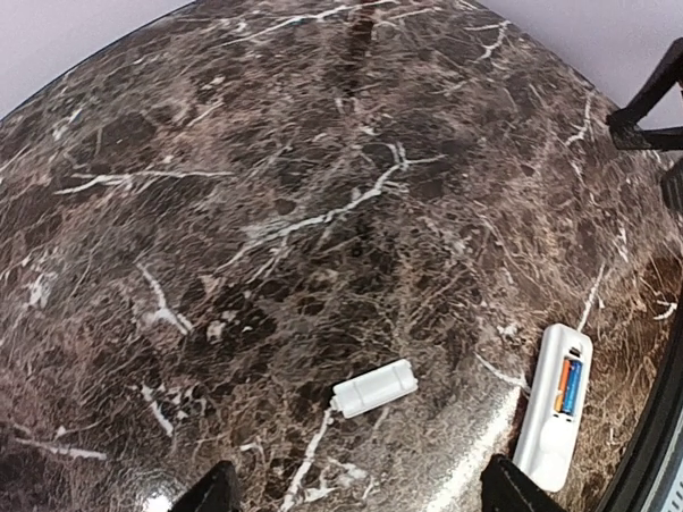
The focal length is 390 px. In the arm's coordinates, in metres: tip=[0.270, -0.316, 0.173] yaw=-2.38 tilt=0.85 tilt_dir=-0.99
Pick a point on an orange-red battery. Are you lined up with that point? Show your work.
Orange-red battery: pixel (565, 363)
Going straight down, the gripper lands at: (313, 452)
Offset right in the picture ~ 0.193 m
Offset up in the picture ~ 0.053 m
Picture right, in the arm's axes = (cos(yaw), sin(yaw)) = (cos(-2.38), sin(-2.38)) = (-0.724, -0.690)
Picture up, in the arm's axes = (-sin(yaw), cos(yaw)) = (0.690, -0.724)
Move = offset right * picture right + offset up * picture up = 0.193 * (-0.724, -0.690) + 0.053 * (0.690, -0.724) = (-0.103, -0.172) m
Goal = tip + move = (0.270, -0.316) + (-0.103, -0.172) = (0.167, -0.488) m
Length of the move = sqrt((-0.103)**2 + (-0.172)**2) = 0.200 m
Lined up (within 0.02 m)? 0.200 >= 0.02, so no
